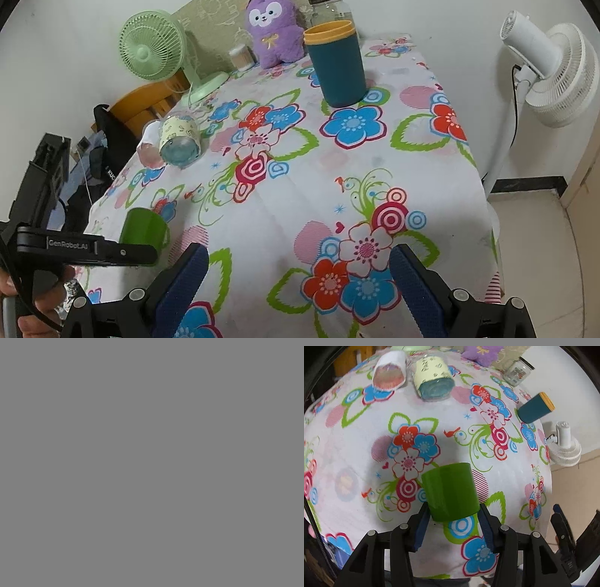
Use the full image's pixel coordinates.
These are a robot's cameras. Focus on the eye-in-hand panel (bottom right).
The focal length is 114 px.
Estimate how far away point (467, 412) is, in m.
0.184
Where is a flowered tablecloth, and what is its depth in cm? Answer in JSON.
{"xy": [433, 442], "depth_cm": 15.2}
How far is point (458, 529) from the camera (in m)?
0.140
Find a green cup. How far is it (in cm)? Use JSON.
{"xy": [450, 492], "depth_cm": 9.1}
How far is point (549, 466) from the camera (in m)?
0.260
